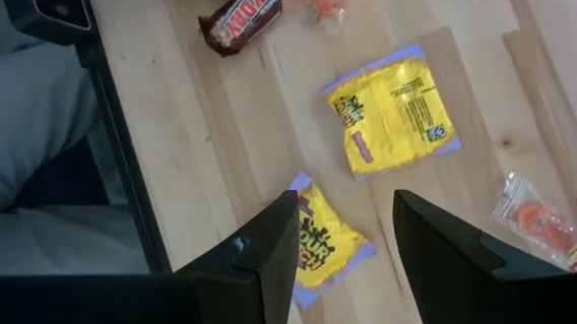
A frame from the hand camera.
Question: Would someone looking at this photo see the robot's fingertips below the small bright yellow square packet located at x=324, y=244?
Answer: No

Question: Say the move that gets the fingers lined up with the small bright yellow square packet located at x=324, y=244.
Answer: Left by 10 millimetres; down by 88 millimetres

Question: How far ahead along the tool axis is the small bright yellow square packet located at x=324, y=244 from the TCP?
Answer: Around 102 millimetres

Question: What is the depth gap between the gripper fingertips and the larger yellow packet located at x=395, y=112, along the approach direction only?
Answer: Around 135 millimetres

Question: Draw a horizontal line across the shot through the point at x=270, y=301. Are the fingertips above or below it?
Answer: Above

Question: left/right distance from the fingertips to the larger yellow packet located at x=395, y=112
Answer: Right by 41 millimetres

